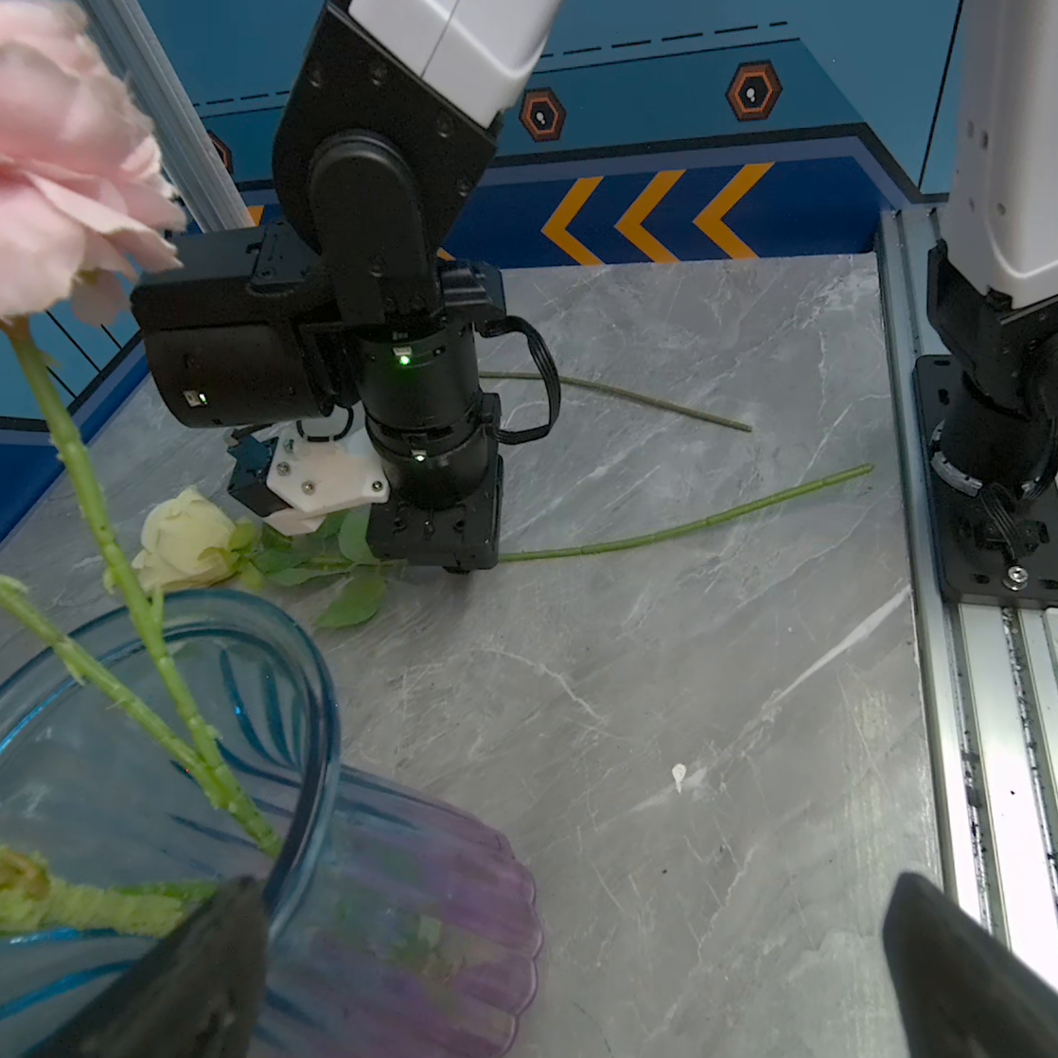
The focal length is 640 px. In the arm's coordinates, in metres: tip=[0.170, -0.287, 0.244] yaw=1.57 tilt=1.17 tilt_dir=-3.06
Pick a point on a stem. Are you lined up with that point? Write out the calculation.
Stem: pixel (685, 529)
Spot straight below the gripper: (668, 1045)
Offset right in the picture: about 0.037 m
Offset up in the picture: about 0.261 m
Picture right, in the arm's axes = (cos(yaw), sin(yaw)) = (cos(1.57), sin(1.57)) = (0.001, 1.000)
Picture up, in the arm's axes = (-sin(yaw), cos(yaw)) = (-1.000, 0.001)
Move = offset right * picture right + offset up * picture up = 0.037 * (0.001, 1.000) + 0.261 * (-1.000, 0.001) = (-0.261, 0.037) m
New position = tip + move = (0.170, -0.287) + (-0.261, 0.037) = (-0.091, -0.250) m
Length of the move = sqrt((-0.261)^2 + 0.037^2) = 0.264 m
Lined up (within 0.02 m)? 0.264 >= 0.02, so no
